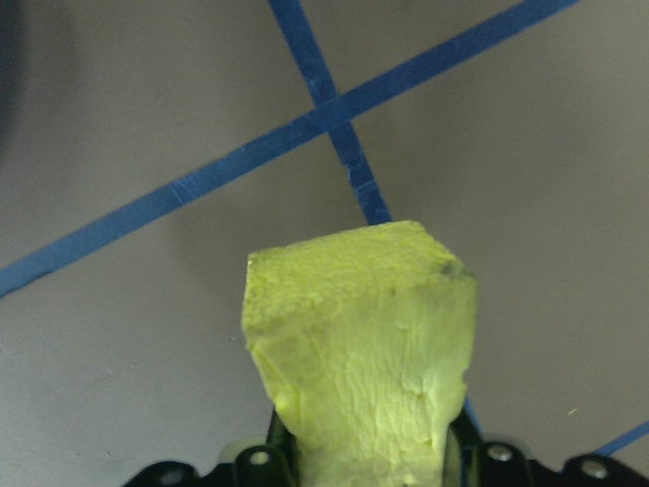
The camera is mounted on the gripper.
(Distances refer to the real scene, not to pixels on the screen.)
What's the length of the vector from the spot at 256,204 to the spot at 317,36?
Roughly 6.6 cm in a straight line.
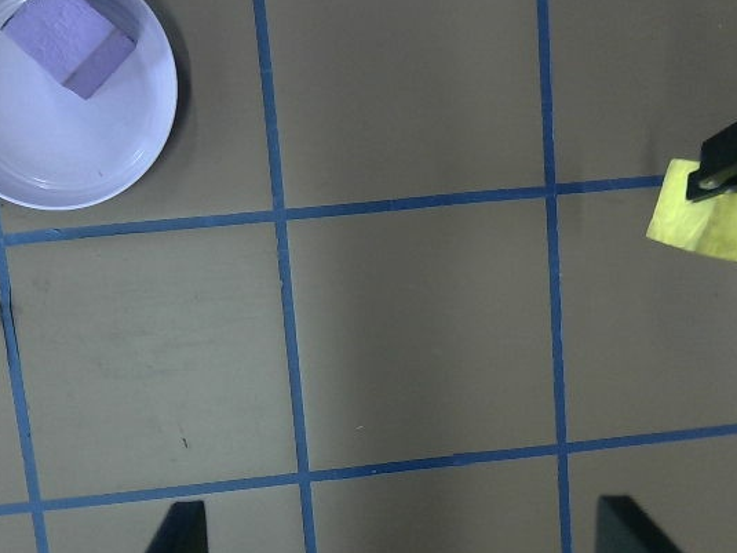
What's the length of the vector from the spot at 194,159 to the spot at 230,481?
Roughly 28.8 cm in a straight line.
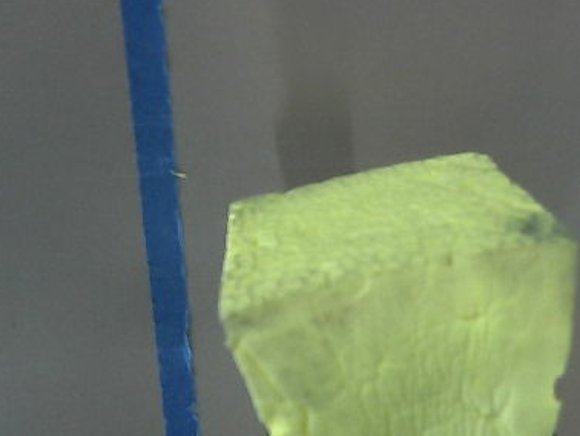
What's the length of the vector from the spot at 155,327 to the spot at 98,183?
Roughly 4.6 cm in a straight line.
